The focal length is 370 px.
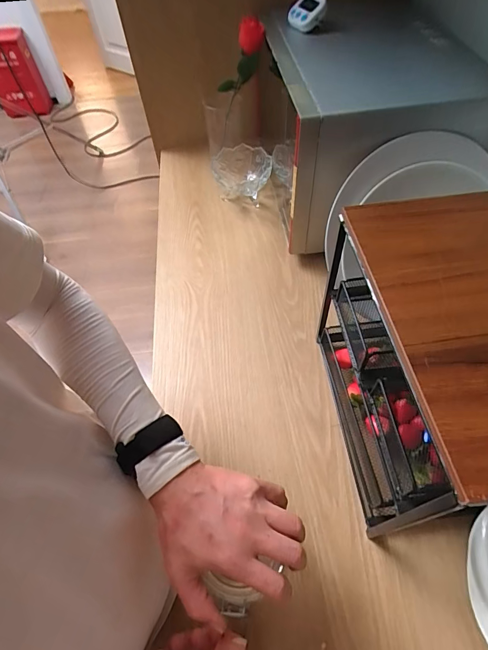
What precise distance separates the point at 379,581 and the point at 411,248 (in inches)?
15.03

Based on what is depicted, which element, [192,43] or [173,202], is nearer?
[192,43]

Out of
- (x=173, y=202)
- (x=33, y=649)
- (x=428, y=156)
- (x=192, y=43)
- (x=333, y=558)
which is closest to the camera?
(x=33, y=649)

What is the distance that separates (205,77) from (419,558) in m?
0.862

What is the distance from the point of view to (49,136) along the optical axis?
1968 millimetres

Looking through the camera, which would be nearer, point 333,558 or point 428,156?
point 333,558

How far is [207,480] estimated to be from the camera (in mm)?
342

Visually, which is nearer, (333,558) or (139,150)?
(333,558)

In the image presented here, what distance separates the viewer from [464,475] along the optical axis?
24.3 centimetres

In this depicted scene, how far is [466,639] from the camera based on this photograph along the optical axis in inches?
15.51

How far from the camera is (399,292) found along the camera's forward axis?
33.1 centimetres

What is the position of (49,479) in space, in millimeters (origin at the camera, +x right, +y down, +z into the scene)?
(-133, 106, 250)

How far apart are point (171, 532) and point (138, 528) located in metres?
0.037

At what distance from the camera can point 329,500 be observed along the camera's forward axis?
47.8cm

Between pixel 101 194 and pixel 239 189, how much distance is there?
5.162ft

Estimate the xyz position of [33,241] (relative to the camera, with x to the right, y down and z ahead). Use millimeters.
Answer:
(-188, -75, 327)

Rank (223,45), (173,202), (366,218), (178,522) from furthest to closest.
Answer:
(173,202)
(223,45)
(366,218)
(178,522)

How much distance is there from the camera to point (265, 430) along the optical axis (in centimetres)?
53.2

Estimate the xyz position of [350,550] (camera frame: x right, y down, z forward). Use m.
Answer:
(0.130, 0.275, 0.446)

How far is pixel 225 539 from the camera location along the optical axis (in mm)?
310

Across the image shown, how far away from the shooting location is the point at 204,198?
820 millimetres

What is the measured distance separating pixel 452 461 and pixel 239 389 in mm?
356

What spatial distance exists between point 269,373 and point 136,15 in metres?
0.769
